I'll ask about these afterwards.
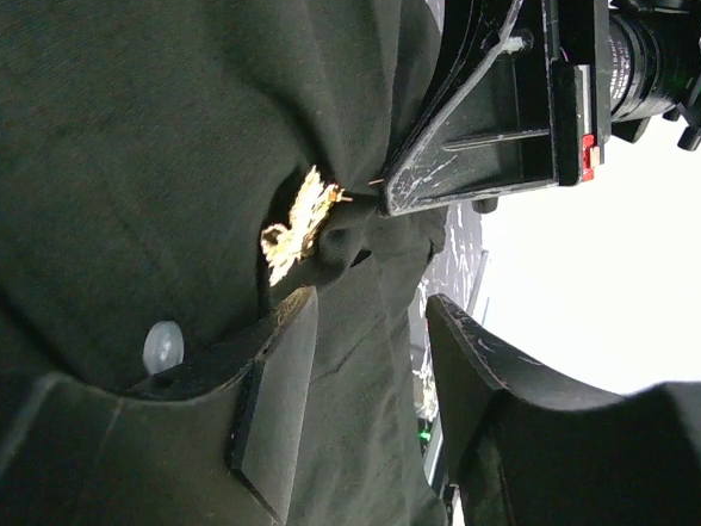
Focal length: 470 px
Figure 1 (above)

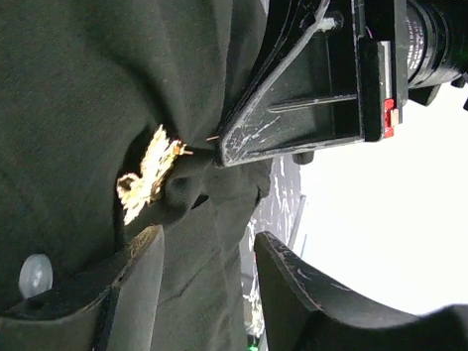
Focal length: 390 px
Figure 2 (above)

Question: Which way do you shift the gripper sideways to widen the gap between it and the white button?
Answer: right

